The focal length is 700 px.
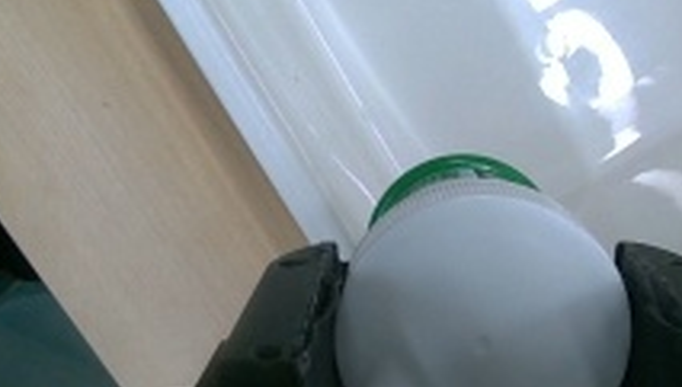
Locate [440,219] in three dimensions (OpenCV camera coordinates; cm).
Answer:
(1.3, 0.3, 8.8)

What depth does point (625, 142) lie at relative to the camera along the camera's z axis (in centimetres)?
26.1

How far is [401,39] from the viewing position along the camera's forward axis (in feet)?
0.87

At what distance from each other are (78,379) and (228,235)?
8.52 inches

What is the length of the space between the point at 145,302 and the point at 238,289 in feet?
0.13

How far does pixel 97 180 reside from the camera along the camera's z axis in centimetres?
28.8

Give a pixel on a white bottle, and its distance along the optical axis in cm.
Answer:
(481, 347), 8.8 cm

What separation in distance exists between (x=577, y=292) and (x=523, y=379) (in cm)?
1.3

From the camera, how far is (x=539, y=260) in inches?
3.42

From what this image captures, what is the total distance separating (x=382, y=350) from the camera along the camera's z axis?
0.09 metres

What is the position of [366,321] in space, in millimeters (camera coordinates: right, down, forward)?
(4, 17, 90)

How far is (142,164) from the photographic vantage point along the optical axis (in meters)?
0.29

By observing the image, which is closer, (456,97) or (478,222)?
(478,222)

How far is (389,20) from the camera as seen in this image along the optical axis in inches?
10.46

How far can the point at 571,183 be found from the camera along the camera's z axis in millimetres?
265

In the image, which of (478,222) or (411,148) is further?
(411,148)

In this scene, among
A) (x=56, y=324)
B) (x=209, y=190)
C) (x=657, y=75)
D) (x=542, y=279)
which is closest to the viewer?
(x=542, y=279)

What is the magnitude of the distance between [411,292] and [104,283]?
231mm
